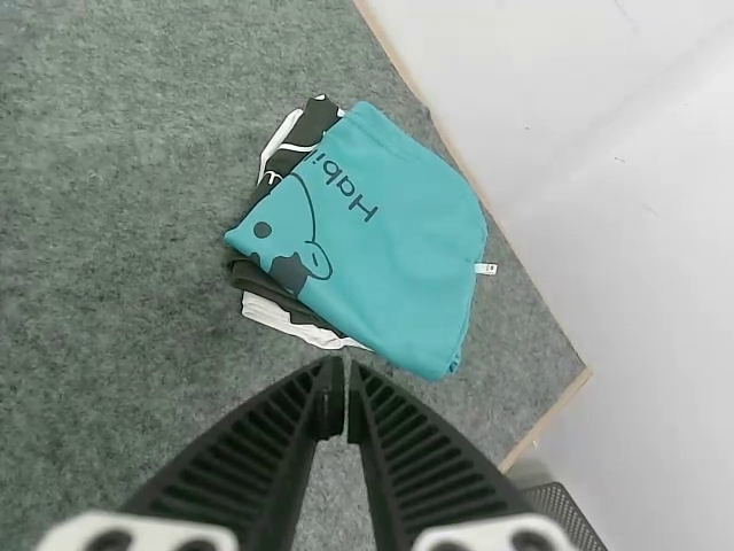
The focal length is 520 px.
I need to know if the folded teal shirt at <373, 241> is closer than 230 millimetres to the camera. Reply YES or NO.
NO
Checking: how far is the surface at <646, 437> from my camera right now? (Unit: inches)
21.0 inches
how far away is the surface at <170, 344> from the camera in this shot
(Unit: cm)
27.9 centimetres
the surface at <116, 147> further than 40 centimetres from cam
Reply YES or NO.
NO
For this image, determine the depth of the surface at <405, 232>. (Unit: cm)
33.3 centimetres
